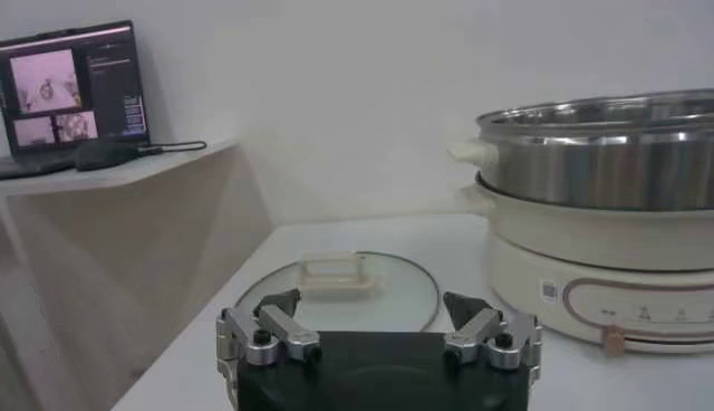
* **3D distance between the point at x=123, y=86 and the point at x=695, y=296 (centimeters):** 96.7
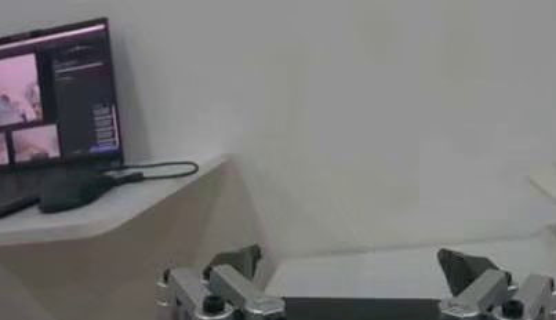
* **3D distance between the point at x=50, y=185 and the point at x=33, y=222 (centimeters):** 5.9
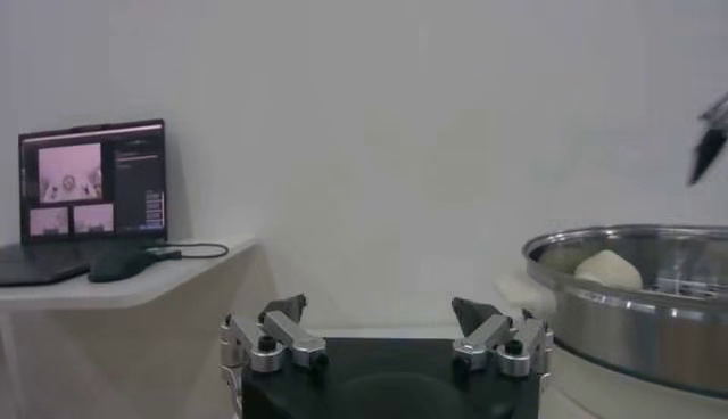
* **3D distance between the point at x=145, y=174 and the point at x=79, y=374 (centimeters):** 55.2
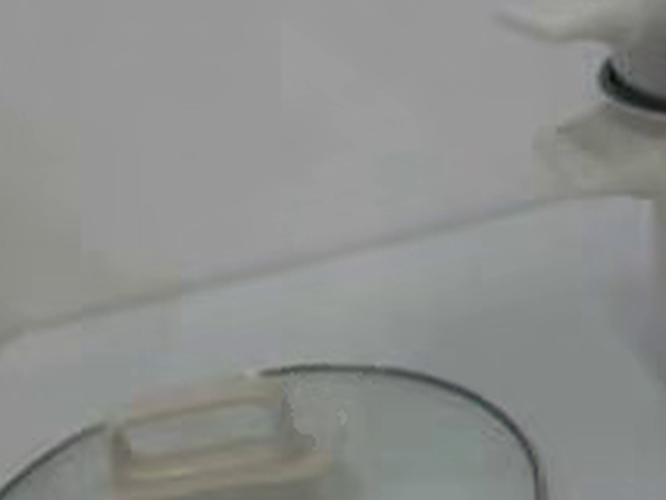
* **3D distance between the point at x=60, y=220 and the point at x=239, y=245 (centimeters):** 13.8
